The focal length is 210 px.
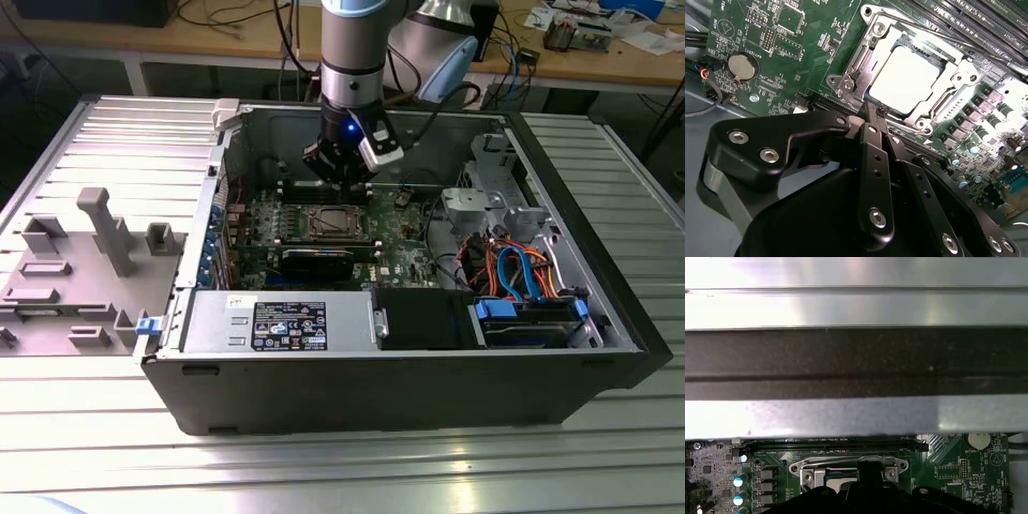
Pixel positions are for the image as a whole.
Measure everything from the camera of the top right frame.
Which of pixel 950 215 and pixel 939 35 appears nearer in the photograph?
pixel 950 215

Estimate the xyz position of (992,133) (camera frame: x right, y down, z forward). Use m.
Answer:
(0.120, 0.005, 0.185)

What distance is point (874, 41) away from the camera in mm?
149

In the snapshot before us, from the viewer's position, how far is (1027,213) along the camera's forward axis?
19.3 cm

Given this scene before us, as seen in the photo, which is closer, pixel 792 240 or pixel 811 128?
pixel 792 240

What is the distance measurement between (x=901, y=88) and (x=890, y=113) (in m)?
0.025

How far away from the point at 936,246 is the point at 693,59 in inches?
8.81

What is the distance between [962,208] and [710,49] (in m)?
0.197

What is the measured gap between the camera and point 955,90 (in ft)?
0.537

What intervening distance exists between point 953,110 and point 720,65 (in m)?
0.191

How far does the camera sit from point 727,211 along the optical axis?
7.4cm

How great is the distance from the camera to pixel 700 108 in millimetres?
170

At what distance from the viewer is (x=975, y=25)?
0.141m

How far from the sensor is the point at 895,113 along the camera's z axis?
0.586 ft

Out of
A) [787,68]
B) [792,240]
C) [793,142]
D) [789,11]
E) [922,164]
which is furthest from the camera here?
[787,68]

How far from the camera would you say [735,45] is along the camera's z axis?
0.520ft

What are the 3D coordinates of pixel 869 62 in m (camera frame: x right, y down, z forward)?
(0.010, -0.047, 0.154)

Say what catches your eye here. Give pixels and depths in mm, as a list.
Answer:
- cpu cover (868, 51): 150 mm
